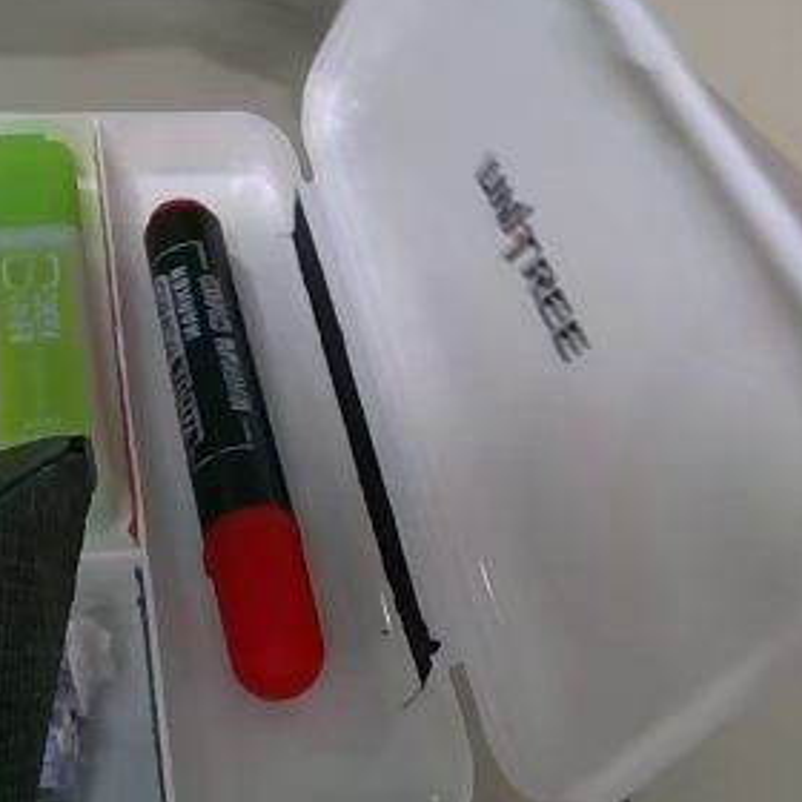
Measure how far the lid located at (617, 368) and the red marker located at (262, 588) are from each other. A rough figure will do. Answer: About 3 inches.
